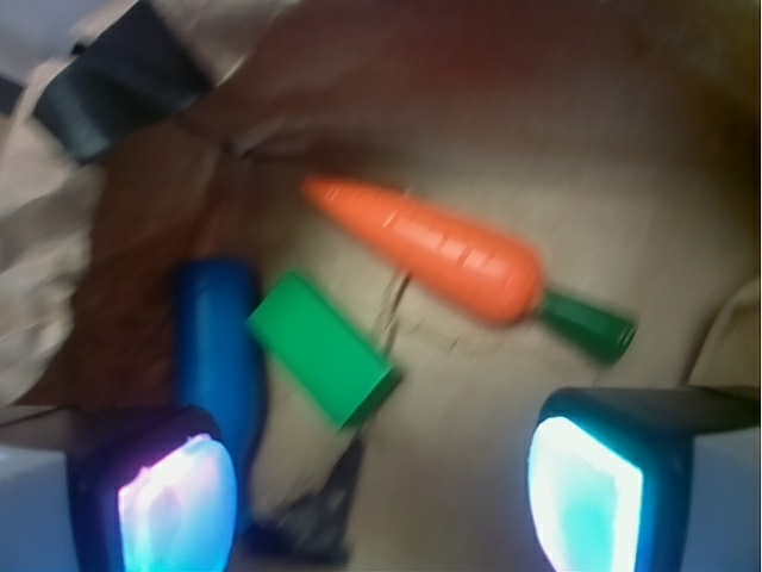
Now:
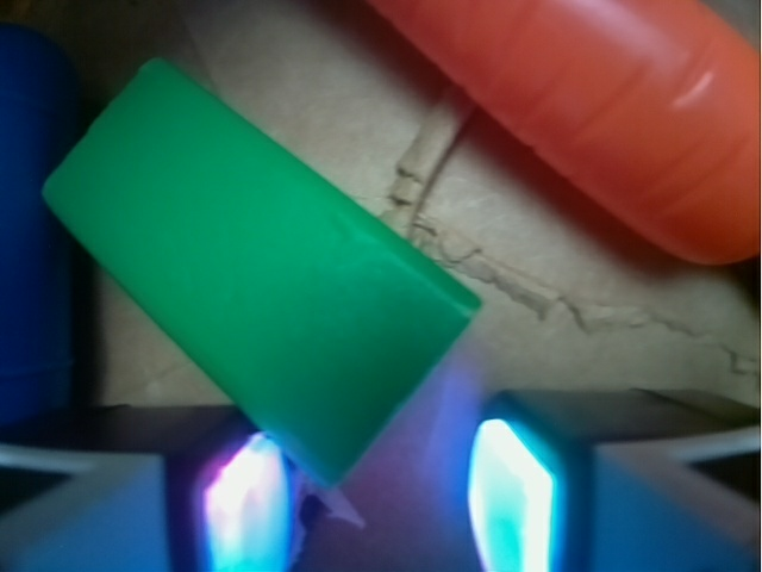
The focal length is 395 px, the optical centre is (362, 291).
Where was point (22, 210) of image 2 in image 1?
[246, 329]
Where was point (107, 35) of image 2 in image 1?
[260, 244]
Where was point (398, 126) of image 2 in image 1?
[384, 276]
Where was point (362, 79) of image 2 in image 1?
[367, 257]
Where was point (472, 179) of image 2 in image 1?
[415, 295]
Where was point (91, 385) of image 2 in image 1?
[271, 395]
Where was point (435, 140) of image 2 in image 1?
[397, 280]
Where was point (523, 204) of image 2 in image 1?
[437, 303]
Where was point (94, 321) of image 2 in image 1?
[270, 367]
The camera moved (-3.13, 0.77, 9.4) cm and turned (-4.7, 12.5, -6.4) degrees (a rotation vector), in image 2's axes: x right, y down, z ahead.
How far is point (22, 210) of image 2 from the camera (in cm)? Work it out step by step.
In image 1: (246, 329)
Lens distortion: too large to triangulate
Depth ≈ 5.6 cm
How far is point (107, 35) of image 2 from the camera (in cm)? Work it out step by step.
In image 1: (260, 244)
Lens distortion: too large to triangulate
Depth ≈ 7.2 cm
